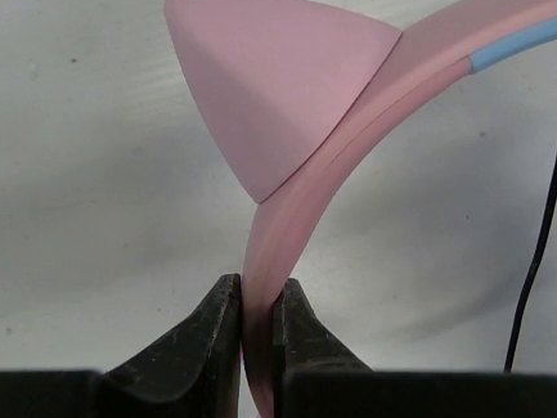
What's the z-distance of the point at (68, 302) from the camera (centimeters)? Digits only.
23.3
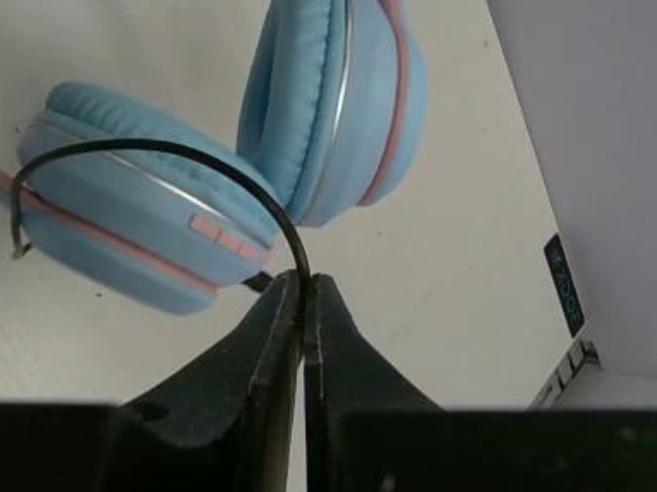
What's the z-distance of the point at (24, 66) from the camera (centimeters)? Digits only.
33.7
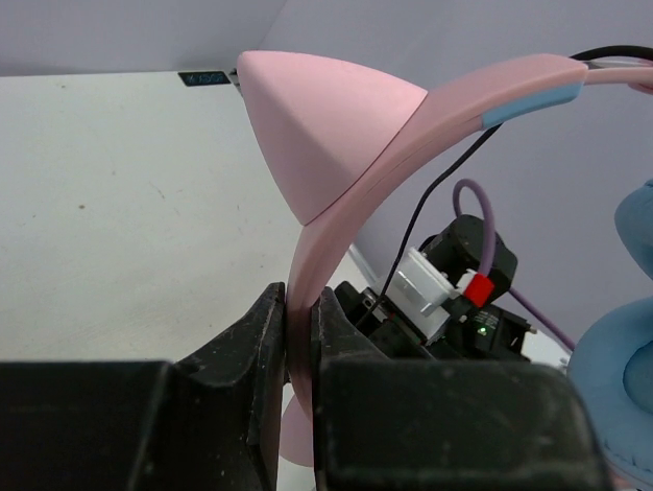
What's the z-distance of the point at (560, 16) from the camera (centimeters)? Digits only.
53.7
